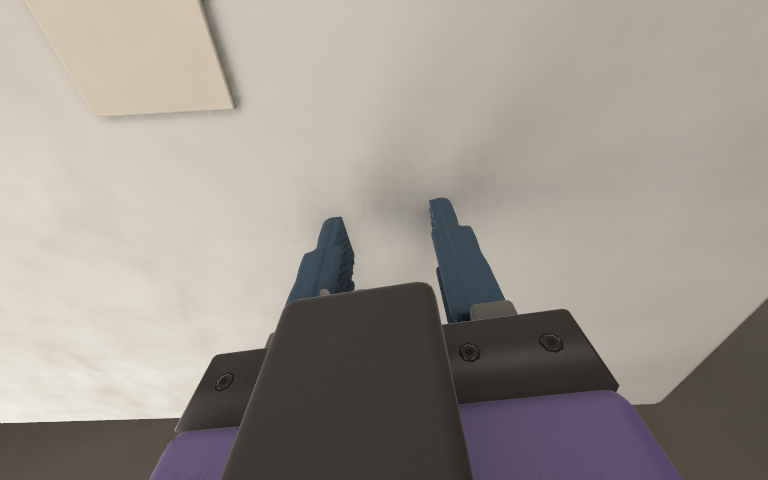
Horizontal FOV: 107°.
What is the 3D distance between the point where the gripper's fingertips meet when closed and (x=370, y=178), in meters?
0.031

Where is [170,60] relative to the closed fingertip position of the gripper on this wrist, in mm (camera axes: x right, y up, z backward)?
(-97, 73, 33)

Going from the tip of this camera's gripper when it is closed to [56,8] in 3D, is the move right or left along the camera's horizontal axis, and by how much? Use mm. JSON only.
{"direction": "left", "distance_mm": 135}

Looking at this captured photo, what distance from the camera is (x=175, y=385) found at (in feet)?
0.936

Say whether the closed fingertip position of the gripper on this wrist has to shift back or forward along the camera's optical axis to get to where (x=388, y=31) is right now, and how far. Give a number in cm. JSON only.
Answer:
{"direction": "back", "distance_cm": 3.7}

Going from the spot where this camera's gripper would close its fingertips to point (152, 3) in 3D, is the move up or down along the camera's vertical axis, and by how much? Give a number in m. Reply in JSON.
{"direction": "up", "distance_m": 0.088}

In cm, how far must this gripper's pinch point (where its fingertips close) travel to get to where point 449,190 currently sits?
4.2

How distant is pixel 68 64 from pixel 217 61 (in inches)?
2.59

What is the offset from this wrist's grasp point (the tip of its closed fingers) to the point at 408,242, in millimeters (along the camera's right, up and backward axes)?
(13, -8, -27)

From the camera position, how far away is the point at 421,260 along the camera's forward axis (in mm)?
194

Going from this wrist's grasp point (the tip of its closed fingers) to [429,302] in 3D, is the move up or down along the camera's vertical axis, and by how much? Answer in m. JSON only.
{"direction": "down", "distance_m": 0.017}

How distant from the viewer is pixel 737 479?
2.855ft

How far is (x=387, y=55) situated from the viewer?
0.127m

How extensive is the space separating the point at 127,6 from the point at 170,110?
3.9 cm

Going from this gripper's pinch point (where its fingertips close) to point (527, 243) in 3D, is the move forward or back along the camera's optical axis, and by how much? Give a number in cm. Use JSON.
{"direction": "forward", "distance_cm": 2.8}

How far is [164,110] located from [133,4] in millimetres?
40

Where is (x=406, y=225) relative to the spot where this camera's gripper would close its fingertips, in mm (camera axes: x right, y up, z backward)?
(11, 3, -20)

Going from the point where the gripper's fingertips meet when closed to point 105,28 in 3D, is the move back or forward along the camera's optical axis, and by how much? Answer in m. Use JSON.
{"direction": "back", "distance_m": 0.040}

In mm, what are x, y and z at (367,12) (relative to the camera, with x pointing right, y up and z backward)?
(-7, 94, -118)

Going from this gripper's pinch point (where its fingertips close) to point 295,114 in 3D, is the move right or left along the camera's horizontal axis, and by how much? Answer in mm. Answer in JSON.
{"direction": "left", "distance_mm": 47}
